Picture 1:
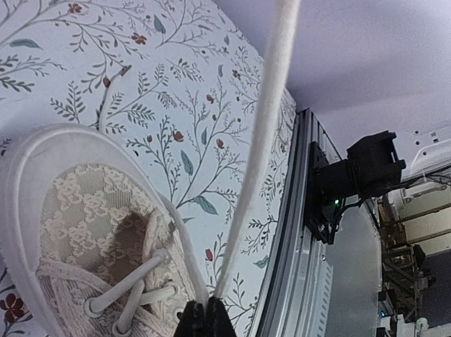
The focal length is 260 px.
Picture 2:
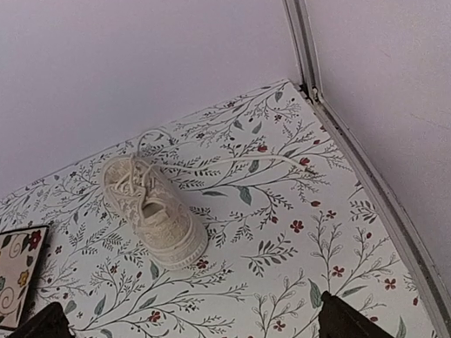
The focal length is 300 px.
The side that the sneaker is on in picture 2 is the left.
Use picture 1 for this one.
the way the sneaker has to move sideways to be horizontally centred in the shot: right.
